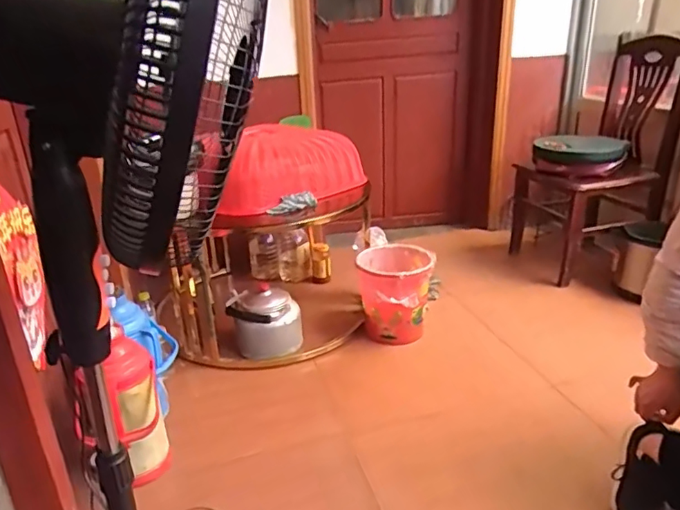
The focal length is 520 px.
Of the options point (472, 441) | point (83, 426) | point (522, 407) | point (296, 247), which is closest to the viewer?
point (83, 426)

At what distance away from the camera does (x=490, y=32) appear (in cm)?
226.1

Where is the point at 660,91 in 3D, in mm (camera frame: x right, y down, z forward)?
(1111, -567, 1871)

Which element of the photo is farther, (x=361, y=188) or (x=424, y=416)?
(x=361, y=188)

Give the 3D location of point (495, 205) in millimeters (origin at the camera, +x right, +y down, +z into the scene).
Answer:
(729, -233, 2509)

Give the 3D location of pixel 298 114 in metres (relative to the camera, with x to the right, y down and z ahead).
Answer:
(-0.165, -0.558, 2.073)

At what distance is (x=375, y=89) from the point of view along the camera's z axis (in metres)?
2.366

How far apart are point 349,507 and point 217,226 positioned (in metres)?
0.766

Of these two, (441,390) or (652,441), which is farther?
(441,390)

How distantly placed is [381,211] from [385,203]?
0.064 meters

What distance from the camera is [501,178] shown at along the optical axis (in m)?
2.475

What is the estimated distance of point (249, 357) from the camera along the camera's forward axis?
5.090ft

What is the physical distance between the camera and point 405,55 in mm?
2274

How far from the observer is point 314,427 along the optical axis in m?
1.346

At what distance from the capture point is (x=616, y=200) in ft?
6.724

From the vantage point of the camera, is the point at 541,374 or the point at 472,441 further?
the point at 541,374

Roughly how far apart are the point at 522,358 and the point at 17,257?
1.429 meters

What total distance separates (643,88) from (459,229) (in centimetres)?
91.5

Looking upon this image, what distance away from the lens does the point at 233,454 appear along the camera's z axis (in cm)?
124.9

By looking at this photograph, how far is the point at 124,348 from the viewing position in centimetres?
108.1

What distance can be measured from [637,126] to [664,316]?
1214 millimetres

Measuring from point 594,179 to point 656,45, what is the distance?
50.2 cm

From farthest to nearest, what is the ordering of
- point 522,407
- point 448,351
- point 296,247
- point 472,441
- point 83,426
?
1. point 296,247
2. point 448,351
3. point 522,407
4. point 472,441
5. point 83,426
